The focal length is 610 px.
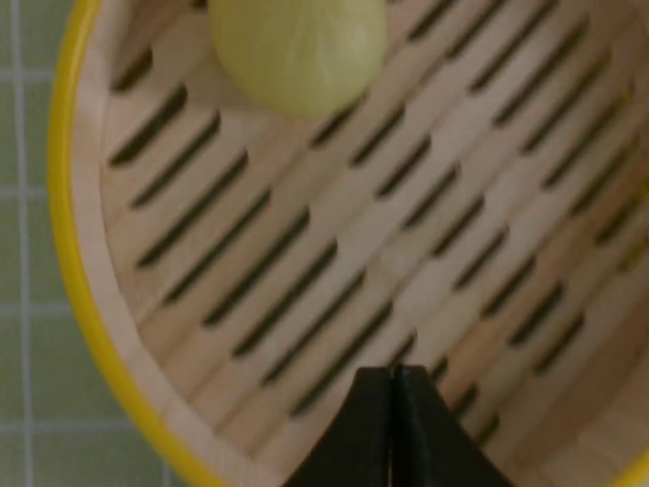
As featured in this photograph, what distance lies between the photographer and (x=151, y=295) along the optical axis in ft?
0.685

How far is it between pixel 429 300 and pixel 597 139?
89 millimetres

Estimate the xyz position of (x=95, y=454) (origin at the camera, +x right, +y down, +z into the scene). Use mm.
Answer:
(-85, 78, 233)

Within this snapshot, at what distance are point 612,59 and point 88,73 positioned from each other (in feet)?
0.603

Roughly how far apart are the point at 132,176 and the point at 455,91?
0.117 meters

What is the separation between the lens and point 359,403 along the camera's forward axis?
97mm

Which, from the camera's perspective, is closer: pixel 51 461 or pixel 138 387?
pixel 138 387

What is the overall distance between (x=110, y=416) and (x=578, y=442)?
0.169 metres

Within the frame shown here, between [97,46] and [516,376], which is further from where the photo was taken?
[516,376]

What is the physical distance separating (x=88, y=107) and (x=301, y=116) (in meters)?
0.065

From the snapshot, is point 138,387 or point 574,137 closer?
point 138,387

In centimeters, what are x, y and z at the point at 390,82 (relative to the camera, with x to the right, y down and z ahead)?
(2.4, -5.8, 21.8)

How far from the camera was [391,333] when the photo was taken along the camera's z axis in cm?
21.8

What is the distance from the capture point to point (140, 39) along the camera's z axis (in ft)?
0.695

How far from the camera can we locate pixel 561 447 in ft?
0.682

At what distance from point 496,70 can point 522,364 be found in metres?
0.110

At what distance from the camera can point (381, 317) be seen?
0.217m

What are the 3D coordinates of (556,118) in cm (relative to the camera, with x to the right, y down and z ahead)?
(8.8, -4.8, 22.8)

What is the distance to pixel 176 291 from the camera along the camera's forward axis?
0.212 m

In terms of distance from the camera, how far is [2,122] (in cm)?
23.2

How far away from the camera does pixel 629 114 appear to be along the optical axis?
0.744 ft
